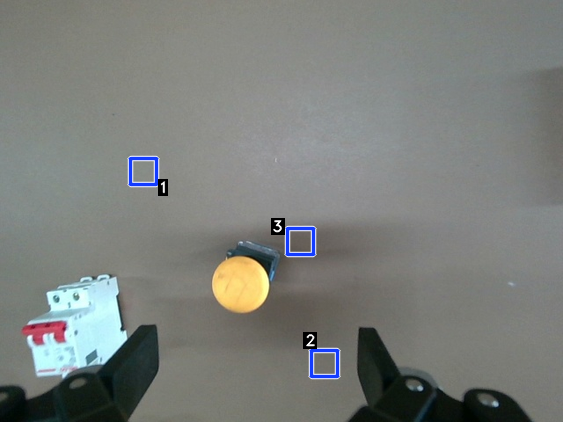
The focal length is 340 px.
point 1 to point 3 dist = 156 mm
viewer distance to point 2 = 310 mm
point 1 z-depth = 309 mm
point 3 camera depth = 303 mm
